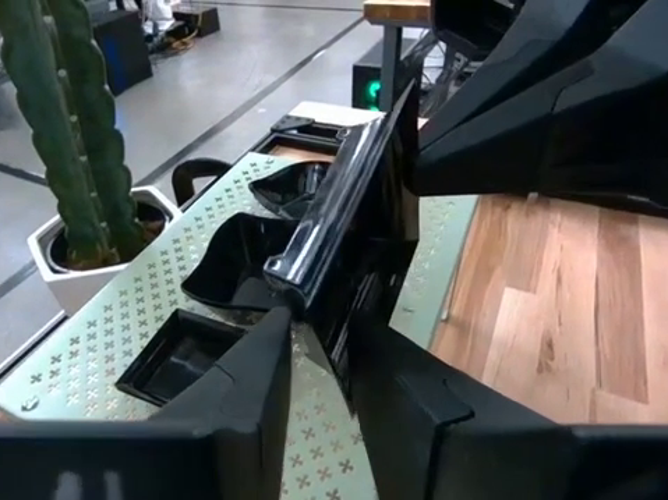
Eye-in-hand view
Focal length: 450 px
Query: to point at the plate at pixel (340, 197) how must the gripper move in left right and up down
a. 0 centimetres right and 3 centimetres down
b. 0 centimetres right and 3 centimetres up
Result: b
